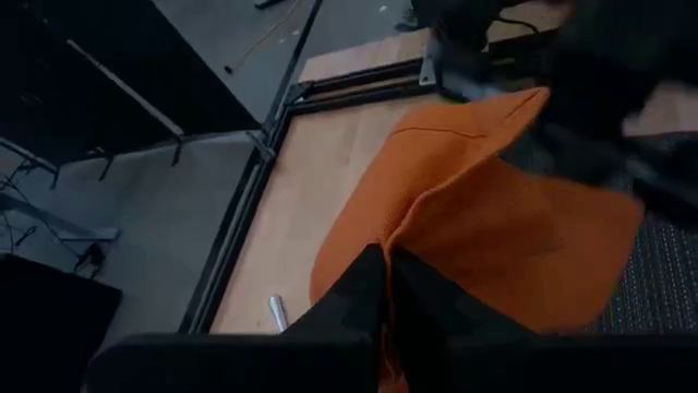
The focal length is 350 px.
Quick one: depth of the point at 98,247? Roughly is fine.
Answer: 2.8 m
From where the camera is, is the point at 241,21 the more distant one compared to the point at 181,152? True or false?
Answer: true
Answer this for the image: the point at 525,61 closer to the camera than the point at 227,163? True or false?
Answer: true
